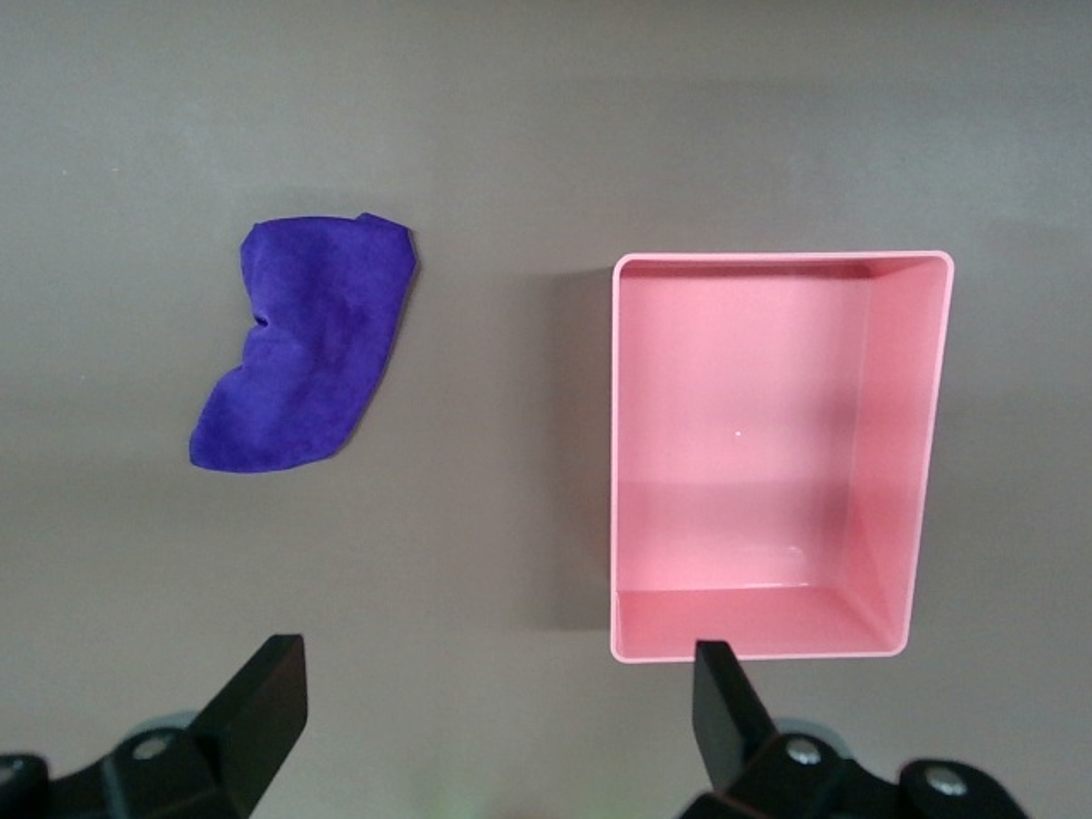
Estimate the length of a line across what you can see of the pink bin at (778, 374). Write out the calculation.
Real size ≈ 24.9 cm
Edges: (613, 456), (929, 456)
Size in the image = 929 - 613 = 316 px
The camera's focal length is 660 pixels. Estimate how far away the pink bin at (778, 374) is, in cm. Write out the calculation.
Depth = focal length · real size / size in the image = 660 · 24.9 / 316 = 52.0 cm
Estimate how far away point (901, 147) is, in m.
0.54
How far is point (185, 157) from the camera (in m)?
0.54
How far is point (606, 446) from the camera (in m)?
0.59
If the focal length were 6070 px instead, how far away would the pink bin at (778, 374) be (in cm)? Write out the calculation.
Depth = focal length · real size / size in the image = 6070 · 24.9 / 316 = 478.3 cm
